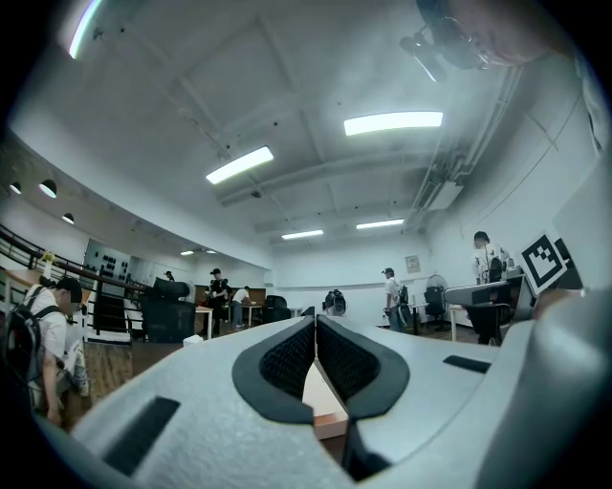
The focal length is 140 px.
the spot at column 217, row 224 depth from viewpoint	3.34 meters
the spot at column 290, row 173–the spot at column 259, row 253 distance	3.09 meters
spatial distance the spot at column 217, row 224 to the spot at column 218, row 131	2.22 meters
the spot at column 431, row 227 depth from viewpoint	3.82 meters
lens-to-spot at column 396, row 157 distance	2.29 meters
